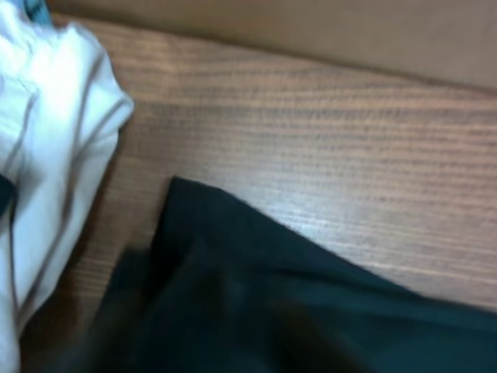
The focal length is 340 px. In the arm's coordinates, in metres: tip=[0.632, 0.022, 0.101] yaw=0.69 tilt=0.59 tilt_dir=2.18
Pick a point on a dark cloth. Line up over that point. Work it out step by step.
Dark cloth: pixel (239, 299)
Spot straight below the gripper: (198, 270)
Gap right in the picture ≈ 0.023 m
Gap up in the picture ≈ -0.016 m
Picture right, in the arm's axes = (cos(yaw), sin(yaw)) = (cos(0.69), sin(0.69)) = (0.771, 0.637)
Picture up, in the arm's axes = (-sin(yaw), cos(yaw)) = (-0.637, 0.771)
Move = gap right × picture right + gap up × picture up = 0.023 × (0.771, 0.637) + (-0.016) × (-0.637, 0.771) = (0.028, 0.002) m
New position = tip + move = (0.632, 0.022) + (0.028, 0.002) = (0.660, 0.024) m
Length of the move = √(0.028² + 0.002²) = 0.028 m
Lined up before moving (within 0.02 m)? 0.028 ≥ 0.02, so no
